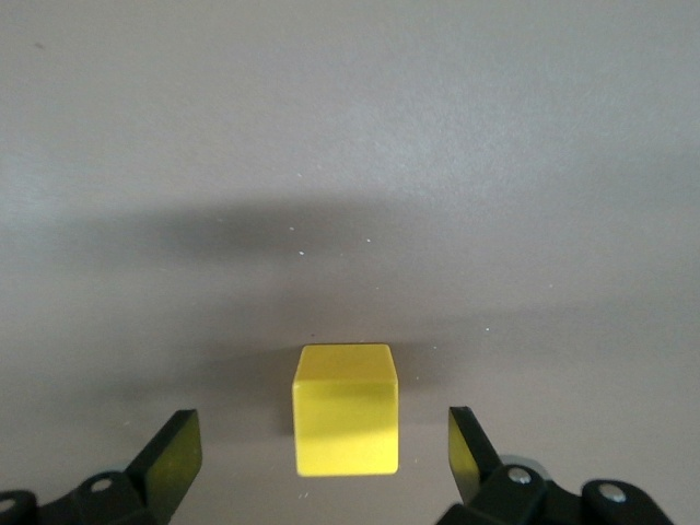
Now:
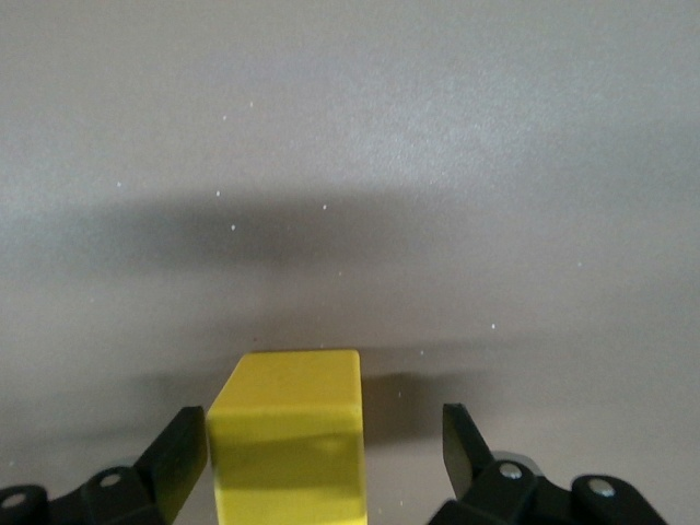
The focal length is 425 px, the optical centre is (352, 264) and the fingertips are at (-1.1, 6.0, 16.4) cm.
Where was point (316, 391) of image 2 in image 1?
[364, 367]
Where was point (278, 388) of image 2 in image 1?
[337, 368]
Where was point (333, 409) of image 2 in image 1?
[378, 381]
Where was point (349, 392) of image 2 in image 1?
[387, 372]
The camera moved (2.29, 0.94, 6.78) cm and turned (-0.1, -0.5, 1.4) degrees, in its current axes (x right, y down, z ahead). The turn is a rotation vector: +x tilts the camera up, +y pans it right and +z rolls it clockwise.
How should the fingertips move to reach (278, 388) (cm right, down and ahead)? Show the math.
Match in image 1: (337, 368)
Lens distortion: small
Without the rotation = (337, 368) rotated by (0.1, 0.5, -1.4) degrees = (343, 367)
Parallax in x = 343 - 278 = 65 px
Pixels from centre = 343 - 352 = -9 px
Depth = (focal length * move right - pixels from centre * move ahead) / parallax = (425 * 2.29 - (-9) * 6.78) / 65 = (973.25 - (-61.02)) / 65 = 1034.27 / 65 = 15.9 cm
Right of the camera = (x - centre x) * depth / focal length = (278 - 352) * 15.9 / 425 = -2.8 cm
Down from the camera = (y - centre y) * depth / focal length = (388 - 264) * 15.9 / 425 = 4.6 cm
From the fingertips = (right, down, depth) - fingertips = (-2.8, 4.6, 15.9) - (-1.1, 6.0, 16.4) = (-1.7, -1.4, -0.5) cm
Between the fingers? maybe
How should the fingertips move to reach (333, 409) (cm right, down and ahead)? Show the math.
Match in image 1: (378, 381)
Lens distortion: small
Without the rotation = (378, 381) rotated by (0.1, 0.5, -1.4) degrees = (385, 380)
Parallax in x = 385 - 333 = 52 px
Pixels from centre = 385 - 352 = 33 px
Depth = (focal length * move right - pixels from centre * move ahead) / parallax = (425 * 2.29 - 33 * 6.78) / 52 = (973.25 - 223.74) / 52 = 749.51 / 52 = 14.4 cm
Right of the camera = (x - centre x) * depth / focal length = (333 - 352) * 14.4 / 425 = -0.6 cm
Down from the camera = (y - centre y) * depth / focal length = (409 - 264) * 14.4 / 425 = 4.9 cm
From the fingertips = (right, down, depth) - fingertips = (-0.6, 4.9, 14.4) - (-1.1, 6.0, 16.4) = (0.5, -1.1, -2.0) cm
Between the fingers? maybe
